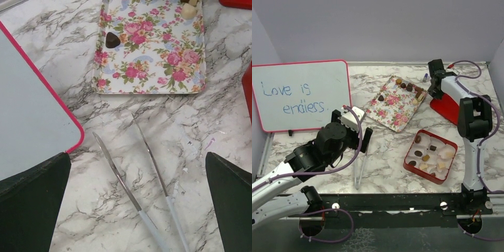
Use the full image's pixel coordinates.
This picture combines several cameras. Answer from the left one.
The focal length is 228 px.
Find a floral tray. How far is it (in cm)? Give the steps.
Location: (155, 78)
Edge pixels: (95, 47), (204, 47)
Size in pixels = 204 - 95 = 109 px
Physical size ~ 21.5 cm
Depth = focal length * physical size / size in pixels = 228 * 21.5 / 109 = 45.0 cm
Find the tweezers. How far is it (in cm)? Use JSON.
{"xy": [120, 176], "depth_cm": 36.3}
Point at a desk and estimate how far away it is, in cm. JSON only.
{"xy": [207, 131], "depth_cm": 39.4}
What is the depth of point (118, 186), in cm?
37.5
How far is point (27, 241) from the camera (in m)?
0.095
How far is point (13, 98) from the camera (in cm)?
31.2
